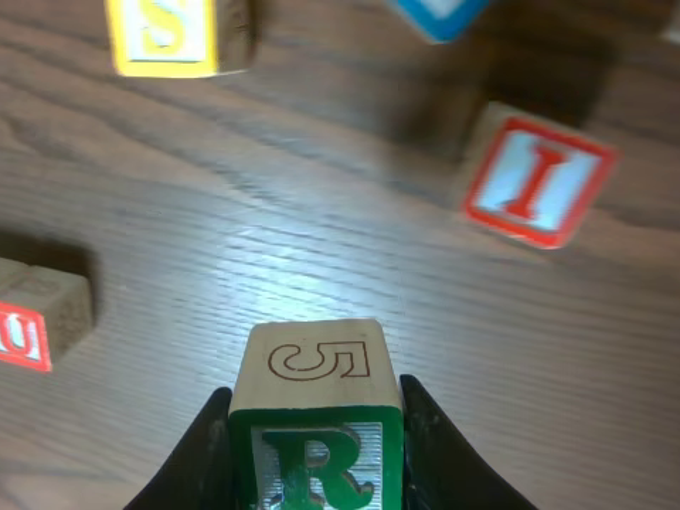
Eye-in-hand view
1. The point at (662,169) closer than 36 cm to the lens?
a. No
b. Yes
b
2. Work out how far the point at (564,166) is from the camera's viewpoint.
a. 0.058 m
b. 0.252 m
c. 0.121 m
c
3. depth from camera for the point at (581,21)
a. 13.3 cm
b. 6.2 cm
a
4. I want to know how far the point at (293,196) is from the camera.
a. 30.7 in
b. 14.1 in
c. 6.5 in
c
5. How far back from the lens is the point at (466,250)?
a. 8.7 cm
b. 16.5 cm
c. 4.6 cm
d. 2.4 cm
b
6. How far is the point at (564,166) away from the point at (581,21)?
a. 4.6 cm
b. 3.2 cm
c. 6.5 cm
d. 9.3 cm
a
